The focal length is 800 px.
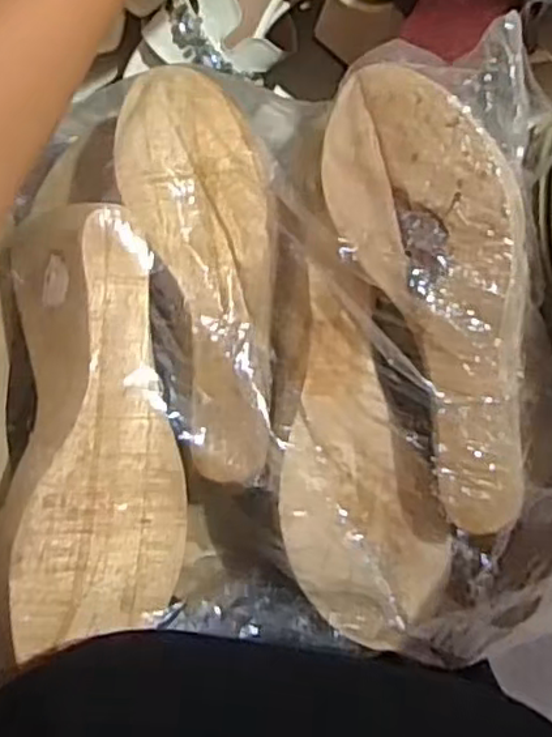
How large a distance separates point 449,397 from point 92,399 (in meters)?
0.153

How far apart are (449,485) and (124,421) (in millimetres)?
140

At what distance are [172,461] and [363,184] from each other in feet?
0.486

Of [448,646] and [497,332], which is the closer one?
[497,332]

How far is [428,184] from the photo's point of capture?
1.109 ft

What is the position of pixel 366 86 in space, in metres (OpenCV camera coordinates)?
(0.041, -0.126, 0.346)

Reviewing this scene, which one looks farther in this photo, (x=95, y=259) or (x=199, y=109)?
(x=199, y=109)

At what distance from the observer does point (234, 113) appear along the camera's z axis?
15.07 inches

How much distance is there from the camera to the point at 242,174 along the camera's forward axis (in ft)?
1.243

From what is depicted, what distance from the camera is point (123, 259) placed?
1.152ft

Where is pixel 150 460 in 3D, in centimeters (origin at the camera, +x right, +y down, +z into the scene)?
(-5.5, 3.9, 35.5)

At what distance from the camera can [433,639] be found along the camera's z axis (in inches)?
15.58

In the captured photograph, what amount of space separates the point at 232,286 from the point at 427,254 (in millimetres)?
92

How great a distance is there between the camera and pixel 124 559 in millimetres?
350

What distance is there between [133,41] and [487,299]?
35.9 cm

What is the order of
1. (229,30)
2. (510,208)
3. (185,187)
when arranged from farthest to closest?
(229,30), (185,187), (510,208)

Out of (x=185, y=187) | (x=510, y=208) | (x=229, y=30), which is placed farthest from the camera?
(x=229, y=30)

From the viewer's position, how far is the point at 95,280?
34.5 centimetres

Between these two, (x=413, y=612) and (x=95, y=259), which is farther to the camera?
(x=413, y=612)

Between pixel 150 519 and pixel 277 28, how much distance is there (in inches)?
15.28

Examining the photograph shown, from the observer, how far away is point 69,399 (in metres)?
0.345

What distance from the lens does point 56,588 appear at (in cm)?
33.5

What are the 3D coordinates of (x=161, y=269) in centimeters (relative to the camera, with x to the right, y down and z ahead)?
(-5.5, -4.7, 37.5)
